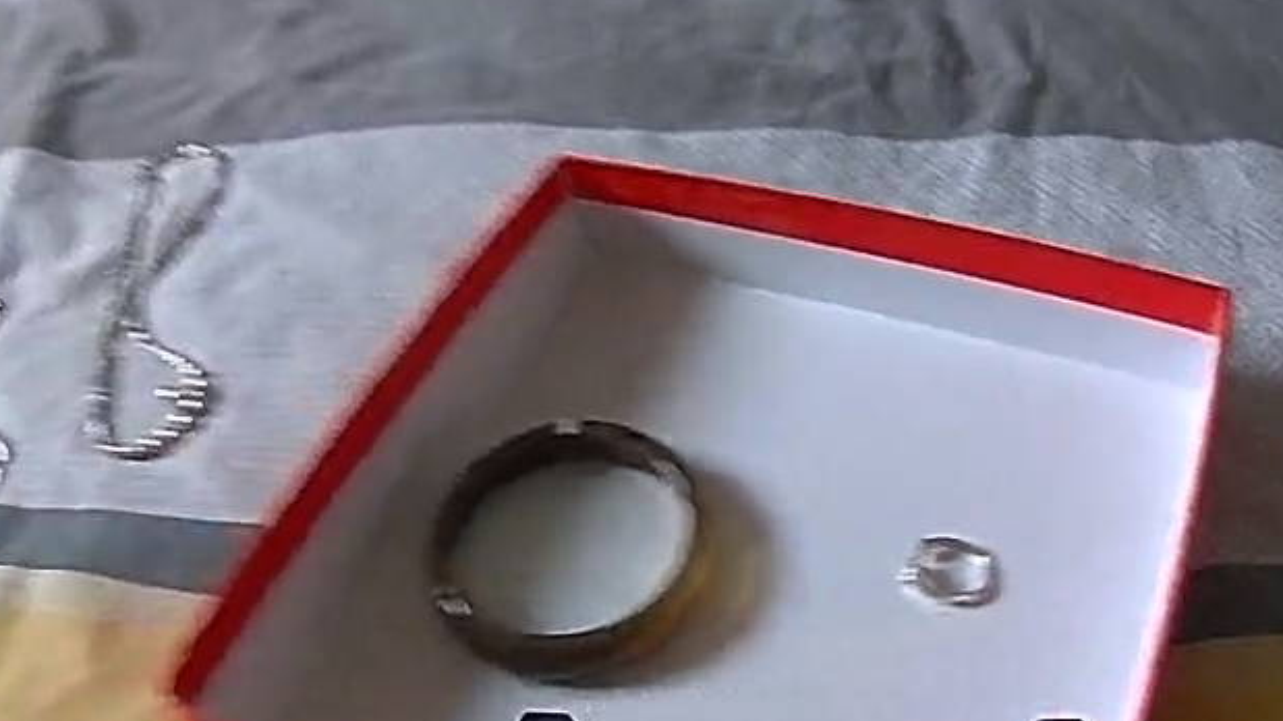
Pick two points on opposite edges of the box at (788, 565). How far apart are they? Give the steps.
Real span ≈ 21.4 cm
Edge pixels: (351, 409), (1148, 695)
Apparent span = √((1148 − 351)² + (695 − 409)²) = 847 px
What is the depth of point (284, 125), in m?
0.471
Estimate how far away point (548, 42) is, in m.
0.501
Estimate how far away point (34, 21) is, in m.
0.557
